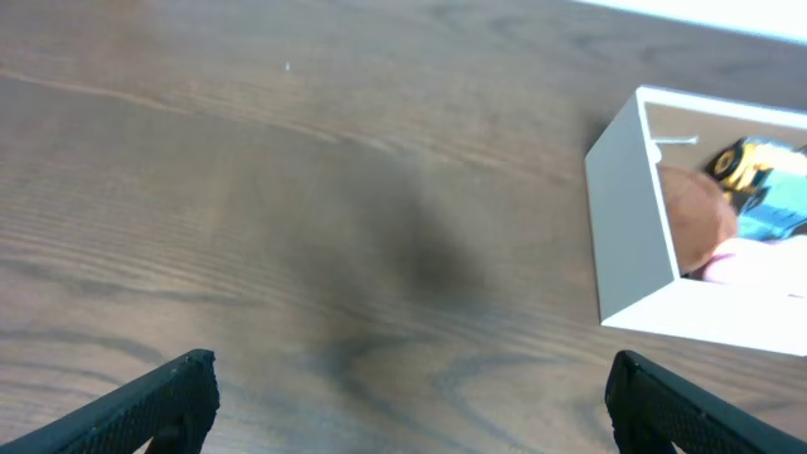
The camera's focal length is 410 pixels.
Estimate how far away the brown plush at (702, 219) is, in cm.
33.1
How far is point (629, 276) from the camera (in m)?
0.324
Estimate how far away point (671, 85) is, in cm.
52.1
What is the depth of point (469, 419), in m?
0.311
